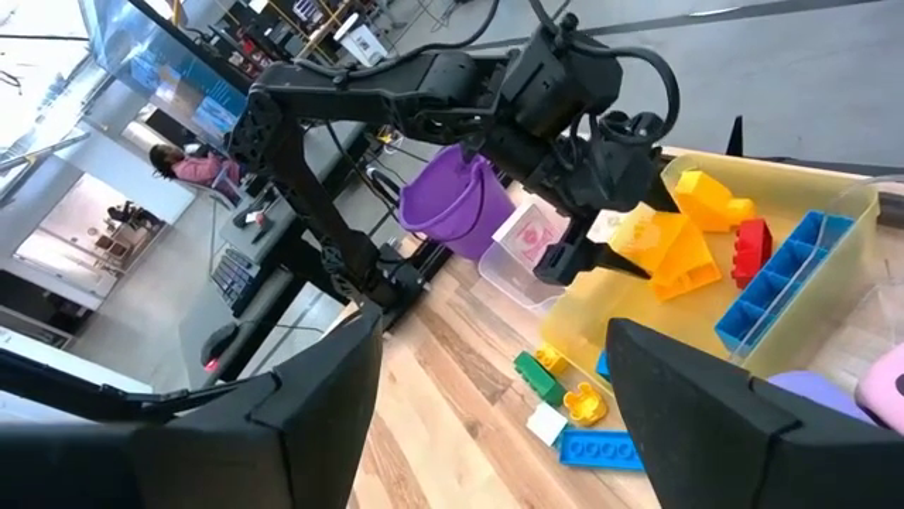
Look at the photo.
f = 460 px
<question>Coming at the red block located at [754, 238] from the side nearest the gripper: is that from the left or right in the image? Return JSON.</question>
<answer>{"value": "left"}</answer>
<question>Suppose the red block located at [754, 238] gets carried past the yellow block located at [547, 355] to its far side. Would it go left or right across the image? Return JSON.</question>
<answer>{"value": "left"}</answer>
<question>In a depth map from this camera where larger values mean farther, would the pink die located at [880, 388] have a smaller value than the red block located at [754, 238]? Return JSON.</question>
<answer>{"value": "yes"}</answer>
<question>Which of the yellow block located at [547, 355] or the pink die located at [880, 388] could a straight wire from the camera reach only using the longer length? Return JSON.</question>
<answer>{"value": "the yellow block"}</answer>
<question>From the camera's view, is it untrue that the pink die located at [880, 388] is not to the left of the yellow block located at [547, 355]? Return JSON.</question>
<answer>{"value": "no"}</answer>
